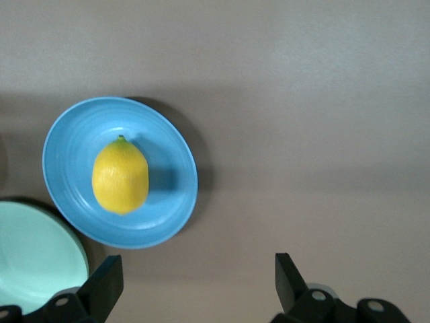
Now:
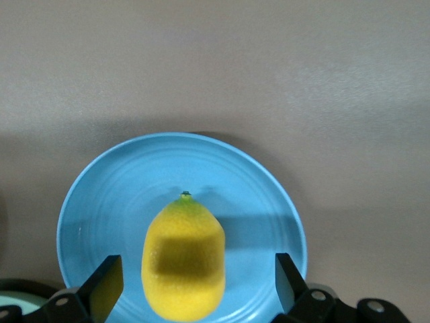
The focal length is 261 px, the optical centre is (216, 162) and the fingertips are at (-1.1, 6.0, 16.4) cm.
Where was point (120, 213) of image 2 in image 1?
[84, 151]
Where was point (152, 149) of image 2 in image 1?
[101, 108]
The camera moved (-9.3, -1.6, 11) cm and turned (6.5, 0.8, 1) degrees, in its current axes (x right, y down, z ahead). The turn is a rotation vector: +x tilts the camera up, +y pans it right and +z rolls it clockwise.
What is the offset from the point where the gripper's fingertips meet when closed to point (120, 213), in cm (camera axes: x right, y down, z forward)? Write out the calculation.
Same point in image 1: (84, 151)
Lens distortion: small
Without the rotation = (84, 151) rotated by (-6.5, -0.8, -1) degrees = (79, 183)
Disparity in x = 79 − 120 = -41 px
Pixels from centre = 79 − 216 = -137 px
Depth = (focal length × move right − pixels from centre × move ahead) / disparity = (261 × (-9.3) − (-137) × 11) / (-41) = (-2427.3 − (-1507)) / (-41) = -920.3 / (-41) = 22.4 cm
Right of the camera = (x − centre x) × depth / focal length = (120 − 216) × 22.4 / 261 = -8.2 cm
Down from the camera = (y − centre y) × depth / focal length = (213 − 162) × 22.4 / 261 = 4.4 cm
From the fingertips = (right, down, depth) − fingertips = (-8.2, 4.4, 22.4) − (-1.1, 6.0, 16.4) = (-7.1, -1.6, 6.0) cm
Would closing now pinch that exact spot? no
